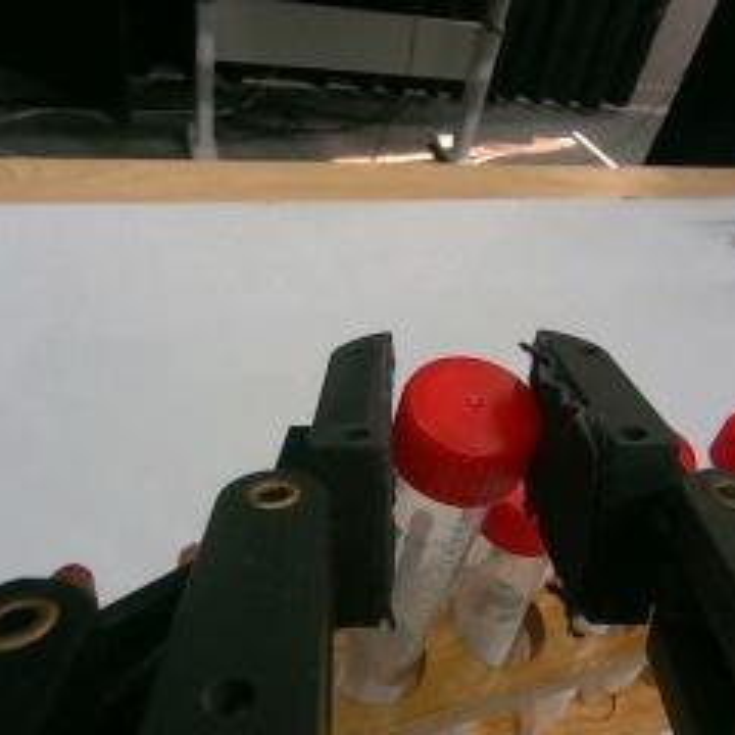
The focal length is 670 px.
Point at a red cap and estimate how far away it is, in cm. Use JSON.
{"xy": [467, 430], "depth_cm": 8.8}
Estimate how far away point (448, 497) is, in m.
0.09
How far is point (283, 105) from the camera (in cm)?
206.8
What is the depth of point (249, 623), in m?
0.05
